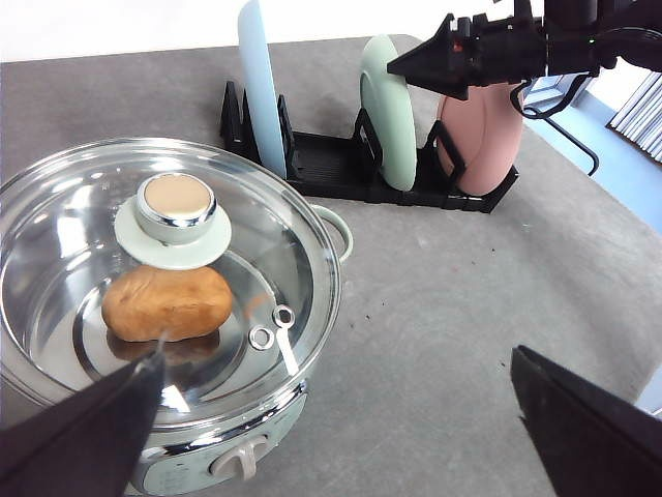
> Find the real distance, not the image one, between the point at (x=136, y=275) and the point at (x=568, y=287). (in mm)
573 mm
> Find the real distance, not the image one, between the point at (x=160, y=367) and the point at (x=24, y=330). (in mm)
295 mm
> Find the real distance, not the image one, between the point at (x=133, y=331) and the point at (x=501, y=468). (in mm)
357 mm
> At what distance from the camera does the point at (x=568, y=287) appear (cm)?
67.3 cm
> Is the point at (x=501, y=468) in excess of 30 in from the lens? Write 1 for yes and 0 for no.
0
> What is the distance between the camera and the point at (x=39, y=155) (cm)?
52.8 cm
